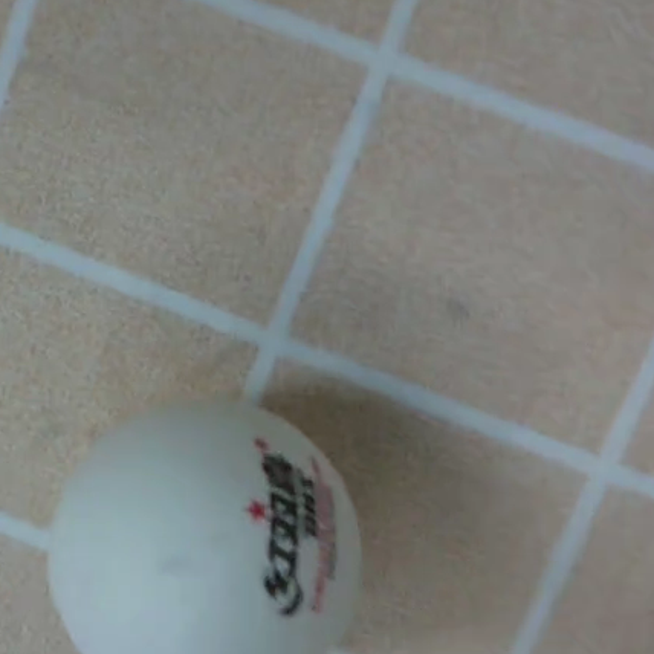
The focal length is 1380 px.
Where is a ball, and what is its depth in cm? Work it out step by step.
Position in the image: (205, 521)
Edge pixels: (48, 558), (359, 558)
Span in the image = 359 − 48 = 311 px
Actual span ≈ 3.8 cm
Distance = focal length × actual span ÷ span in the image = 1380 × 3.8 ÷ 311 = 16.9 cm
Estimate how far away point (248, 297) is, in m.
0.19
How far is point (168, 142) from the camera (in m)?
0.19
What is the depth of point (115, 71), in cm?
18.9
